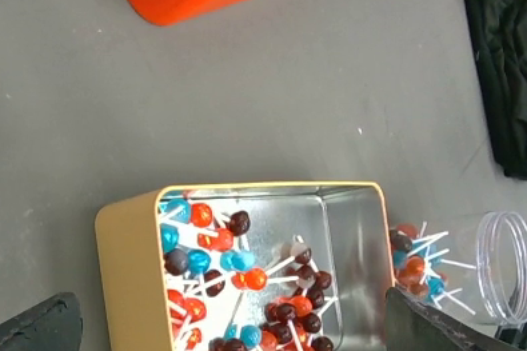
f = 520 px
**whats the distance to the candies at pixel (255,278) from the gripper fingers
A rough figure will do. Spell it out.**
seventeen centimetres

